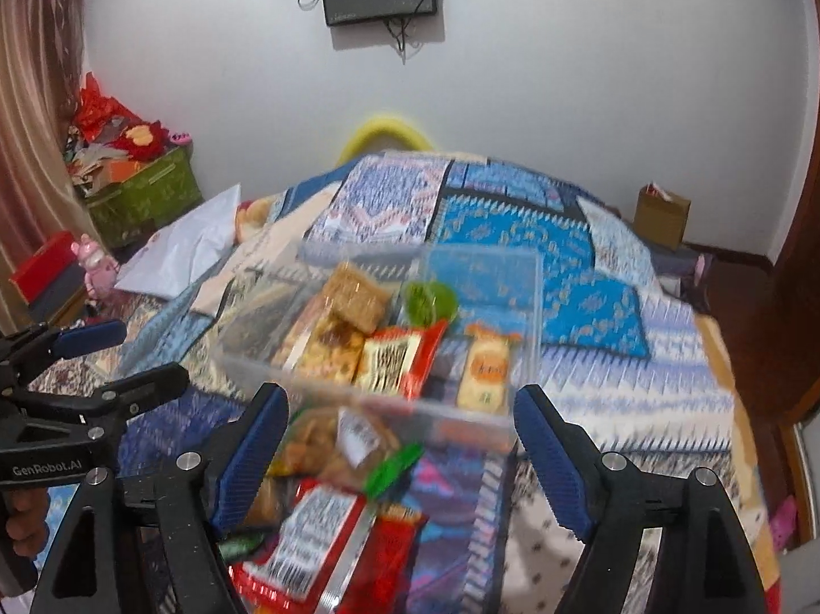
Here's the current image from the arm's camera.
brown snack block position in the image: (355, 294)
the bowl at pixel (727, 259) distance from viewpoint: bowl not visible
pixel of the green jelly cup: (429, 301)
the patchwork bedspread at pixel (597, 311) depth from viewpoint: 325 mm
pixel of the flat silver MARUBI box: not in frame
